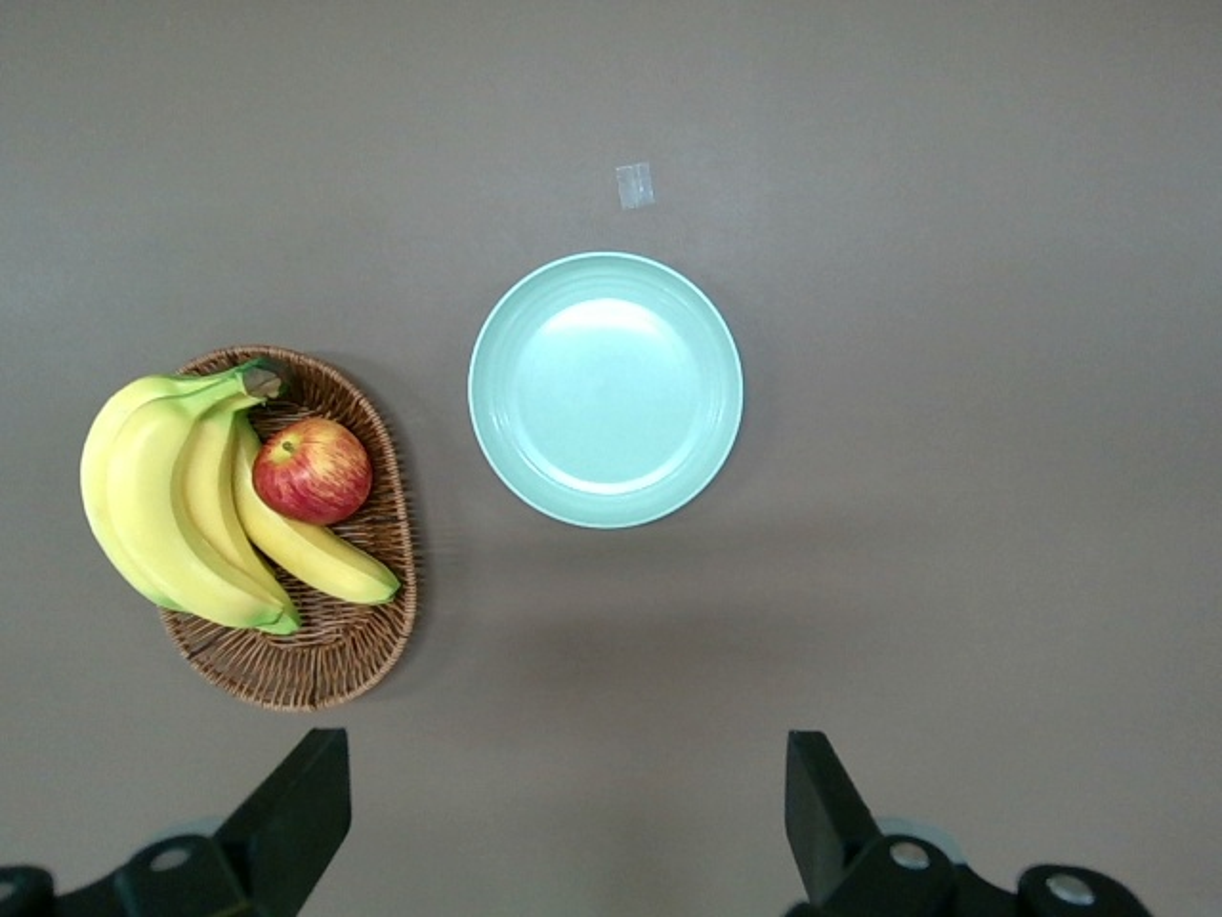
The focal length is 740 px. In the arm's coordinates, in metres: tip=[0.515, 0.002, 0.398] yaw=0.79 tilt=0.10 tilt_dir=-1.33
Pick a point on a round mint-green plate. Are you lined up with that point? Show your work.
Round mint-green plate: at (604, 383)
Where the gripper would land: (630, 458)
Error right in the picture ≈ -0.019 m
Error up in the picture ≈ 0.057 m
Picture right, in the arm's axes = (cos(yaw), sin(yaw)) = (cos(0.79), sin(0.79)) = (0.704, 0.710)
Picture up, in the arm's axes = (-sin(yaw), cos(yaw)) = (-0.710, 0.704)
Move = error right × picture right + error up × picture up = -0.019 × (0.704, 0.710) + 0.057 × (-0.710, 0.704) = (-0.054, 0.027) m
New position = tip + move = (0.515, 0.002) + (-0.054, 0.027) = (0.461, 0.029) m
Length of the move = √((-0.054)² + 0.027²) = 0.060 m
Lined up (within 0.02 m)? 0.060 ≥ 0.02, so no
